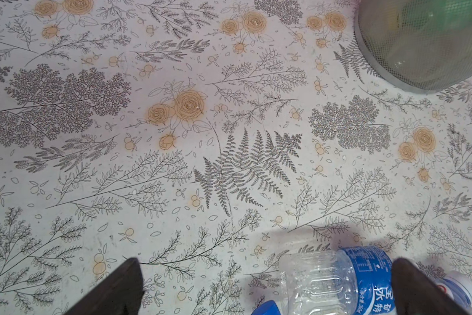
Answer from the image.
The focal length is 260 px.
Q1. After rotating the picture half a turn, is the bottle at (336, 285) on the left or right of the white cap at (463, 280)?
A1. right

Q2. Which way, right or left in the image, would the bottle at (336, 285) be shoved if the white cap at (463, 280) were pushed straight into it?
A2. left

